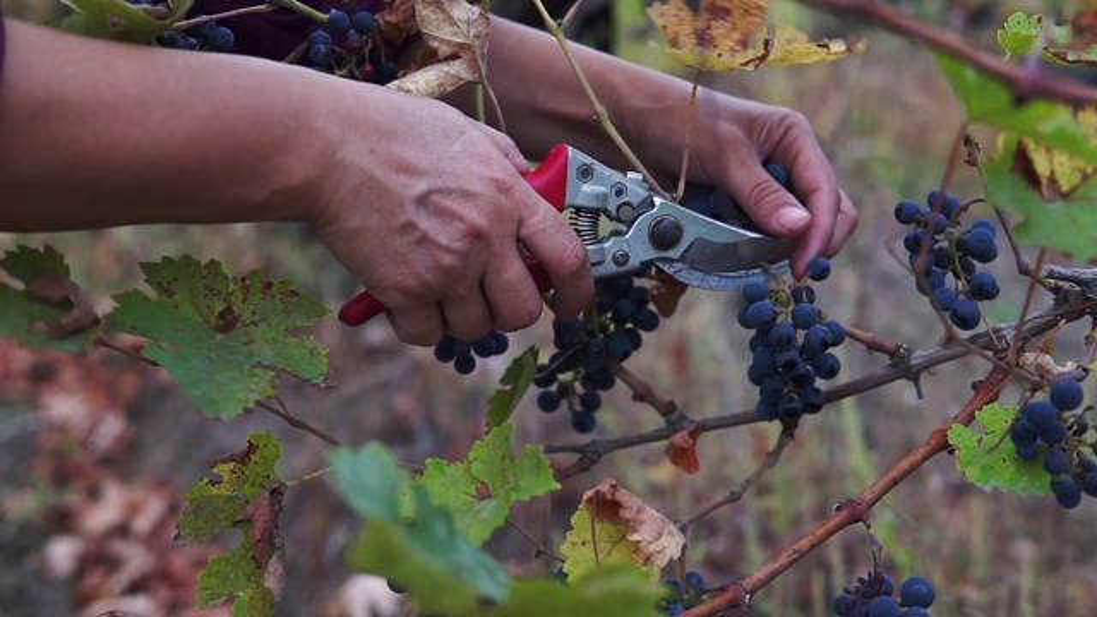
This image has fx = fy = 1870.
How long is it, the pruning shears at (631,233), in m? 0.214 m
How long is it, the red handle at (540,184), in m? 0.123 m
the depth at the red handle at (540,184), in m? 0.874 m
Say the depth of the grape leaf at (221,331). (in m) 0.803 m
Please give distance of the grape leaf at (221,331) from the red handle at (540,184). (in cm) 16.8 cm
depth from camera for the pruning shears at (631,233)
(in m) 0.899 m
